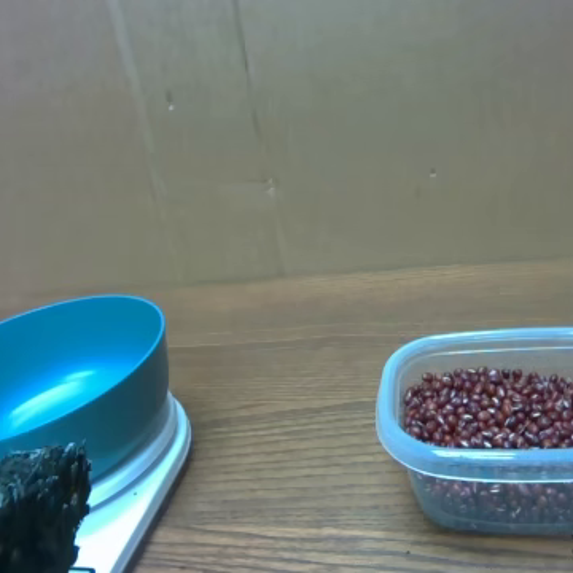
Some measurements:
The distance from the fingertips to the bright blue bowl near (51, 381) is 15.0 in.
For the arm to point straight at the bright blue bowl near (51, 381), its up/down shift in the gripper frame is 6.4 in down.
